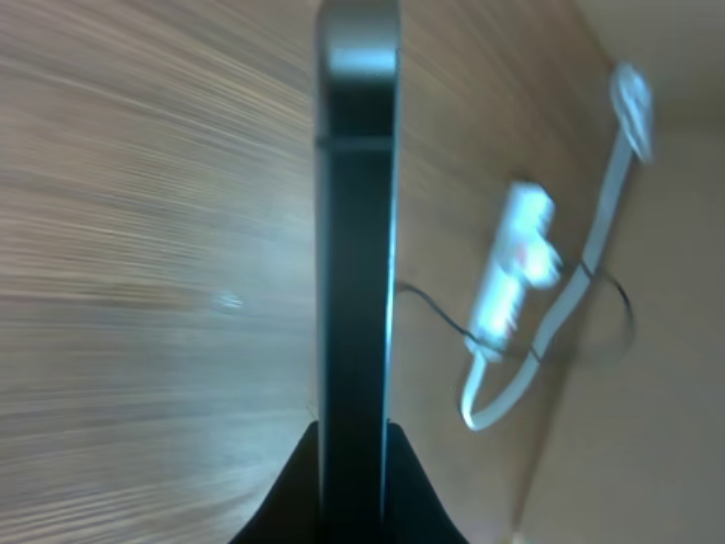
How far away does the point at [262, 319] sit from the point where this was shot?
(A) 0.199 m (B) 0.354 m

(B)

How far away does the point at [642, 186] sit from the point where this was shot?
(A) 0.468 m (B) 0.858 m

(B)

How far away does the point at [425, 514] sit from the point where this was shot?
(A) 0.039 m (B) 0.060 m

(B)

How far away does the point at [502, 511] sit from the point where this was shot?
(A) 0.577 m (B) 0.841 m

(B)

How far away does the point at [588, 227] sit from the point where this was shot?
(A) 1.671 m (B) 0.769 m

(B)

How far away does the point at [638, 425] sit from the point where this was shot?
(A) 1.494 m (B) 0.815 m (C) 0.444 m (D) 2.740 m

(B)

